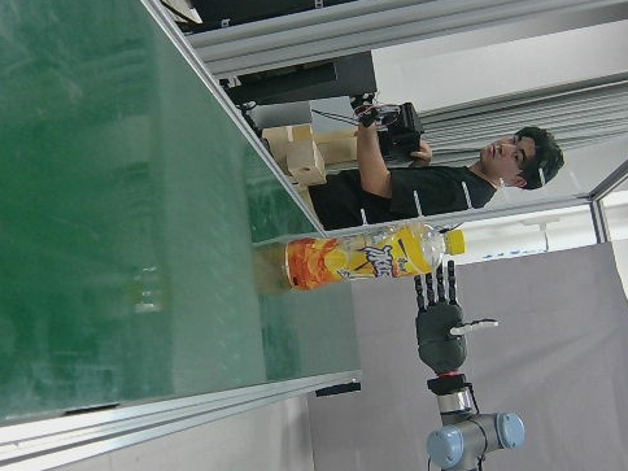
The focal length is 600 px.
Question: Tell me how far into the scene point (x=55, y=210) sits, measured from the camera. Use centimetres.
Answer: 23.7

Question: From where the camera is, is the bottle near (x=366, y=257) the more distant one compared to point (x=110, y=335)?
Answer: Yes.

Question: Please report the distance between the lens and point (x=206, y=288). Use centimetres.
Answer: 41.5

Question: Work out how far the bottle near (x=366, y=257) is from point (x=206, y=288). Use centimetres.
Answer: 34.1

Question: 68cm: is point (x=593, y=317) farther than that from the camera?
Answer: Yes.

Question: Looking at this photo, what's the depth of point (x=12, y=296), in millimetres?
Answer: 204

